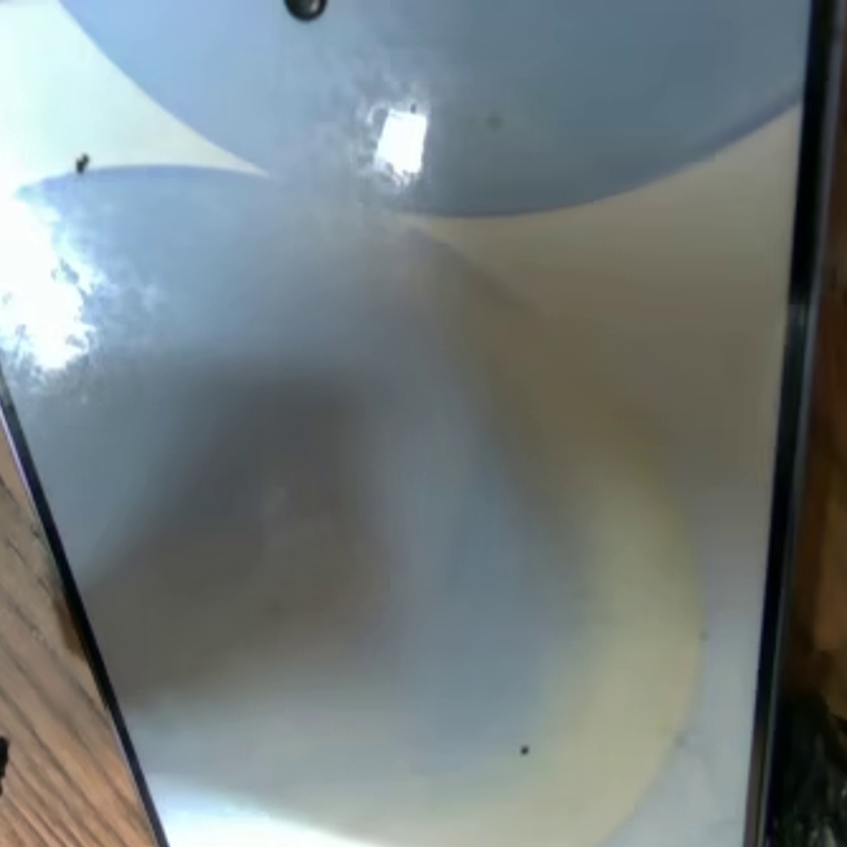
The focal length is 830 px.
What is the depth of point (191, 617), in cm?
9.8
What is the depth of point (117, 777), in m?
0.116
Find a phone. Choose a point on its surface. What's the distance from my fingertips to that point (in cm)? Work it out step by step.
Where the fingertips would meet: pixel (385, 749), depth ≈ 9.5 cm
Phone: pixel (381, 244), depth ≈ 7.6 cm
Forward = object depth - fingertip depth = 7.6 - 9.5 = -1.9 cm
Right of the fingertips ≈ 0.0 cm
Down from the fingertips ≈ -5.3 cm
Straight-line distance = √(forward² + right² + down²) = √((-1.9)² + 0.0² + (-5.3)²) = 5.6 cm
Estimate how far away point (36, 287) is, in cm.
8.3
